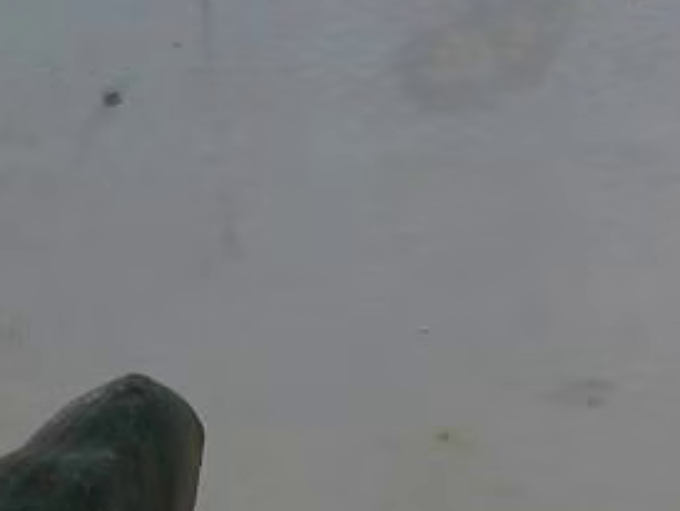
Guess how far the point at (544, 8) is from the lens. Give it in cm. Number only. 40.2
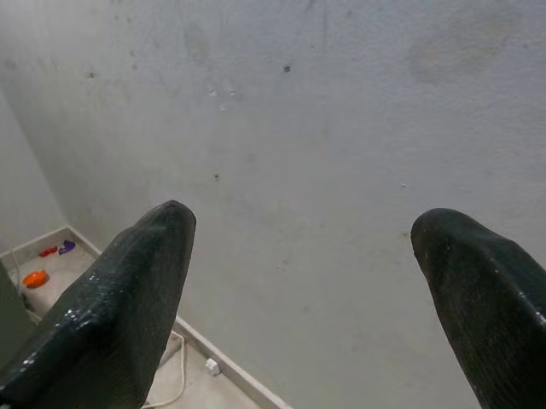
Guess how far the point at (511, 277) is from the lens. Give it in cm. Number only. 6.5
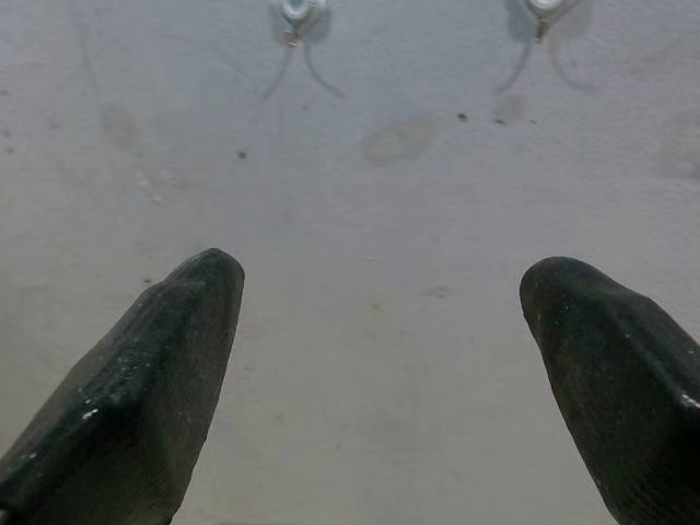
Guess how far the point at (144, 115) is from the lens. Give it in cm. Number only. 48.0
